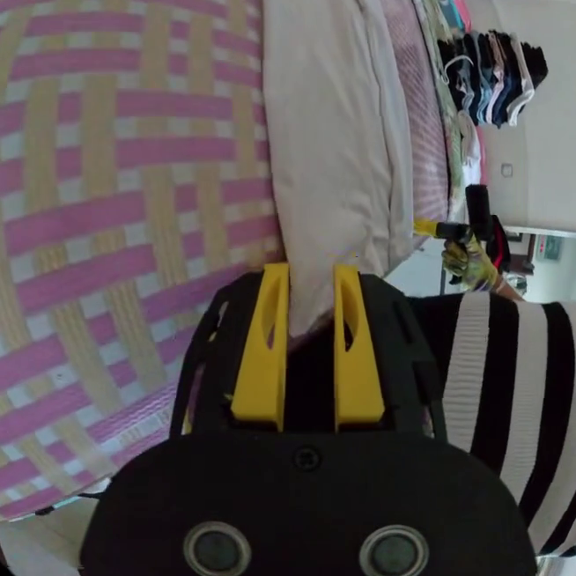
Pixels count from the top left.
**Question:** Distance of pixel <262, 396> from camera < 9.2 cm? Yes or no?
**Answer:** yes

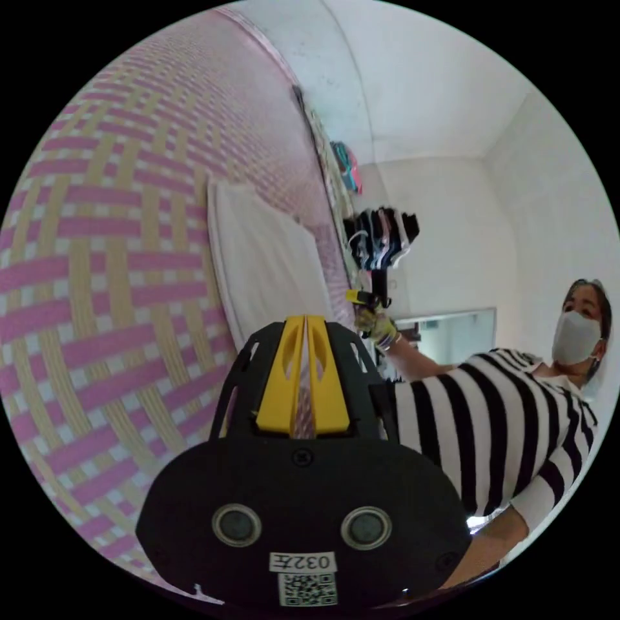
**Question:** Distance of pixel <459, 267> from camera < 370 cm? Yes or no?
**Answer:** yes

